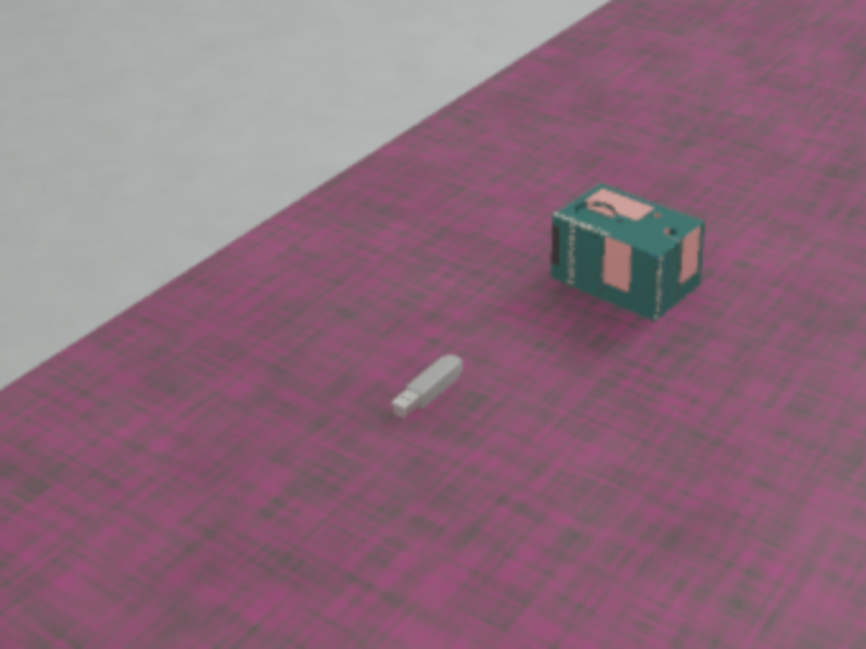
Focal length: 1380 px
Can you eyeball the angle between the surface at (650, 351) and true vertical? 90°
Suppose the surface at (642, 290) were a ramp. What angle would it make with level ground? 90°
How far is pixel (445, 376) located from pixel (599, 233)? 12 cm
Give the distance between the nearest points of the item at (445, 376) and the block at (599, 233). 10 cm
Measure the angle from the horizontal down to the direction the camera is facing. 35°
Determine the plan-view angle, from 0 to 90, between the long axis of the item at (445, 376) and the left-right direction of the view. 53°
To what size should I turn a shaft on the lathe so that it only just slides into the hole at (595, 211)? 2 cm
